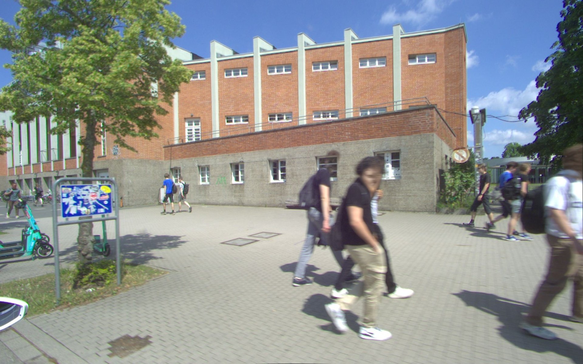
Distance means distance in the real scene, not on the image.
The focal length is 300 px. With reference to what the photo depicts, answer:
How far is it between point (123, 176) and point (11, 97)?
659 inches

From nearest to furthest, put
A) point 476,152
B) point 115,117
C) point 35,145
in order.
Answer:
point 115,117
point 476,152
point 35,145

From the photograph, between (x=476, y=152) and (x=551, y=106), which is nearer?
(x=476, y=152)

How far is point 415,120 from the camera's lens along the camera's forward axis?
482 inches

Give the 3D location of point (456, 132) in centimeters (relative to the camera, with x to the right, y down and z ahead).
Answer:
(1084, -346, 1958)

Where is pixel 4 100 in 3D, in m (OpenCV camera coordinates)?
(-4.04, -1.18, 4.19)

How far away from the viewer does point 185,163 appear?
67.2 ft

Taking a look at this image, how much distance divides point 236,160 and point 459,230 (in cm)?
1276

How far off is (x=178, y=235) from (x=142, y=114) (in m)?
3.88

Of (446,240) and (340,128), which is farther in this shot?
(340,128)

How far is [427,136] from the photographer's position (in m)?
12.0

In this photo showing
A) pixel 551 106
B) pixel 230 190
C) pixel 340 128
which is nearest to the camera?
pixel 340 128

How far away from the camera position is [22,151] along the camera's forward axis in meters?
40.3

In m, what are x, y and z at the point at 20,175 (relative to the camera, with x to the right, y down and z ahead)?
(-33.47, -1.45, 36.79)

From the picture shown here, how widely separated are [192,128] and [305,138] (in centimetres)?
1134

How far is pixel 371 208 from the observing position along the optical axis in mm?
2651

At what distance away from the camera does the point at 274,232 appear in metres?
8.55

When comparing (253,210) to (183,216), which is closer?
(183,216)

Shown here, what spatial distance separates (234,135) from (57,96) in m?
17.9

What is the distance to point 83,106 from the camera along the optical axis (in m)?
5.36

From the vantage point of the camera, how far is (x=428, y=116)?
1194cm

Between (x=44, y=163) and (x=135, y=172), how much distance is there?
68.0ft

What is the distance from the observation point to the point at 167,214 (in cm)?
1404
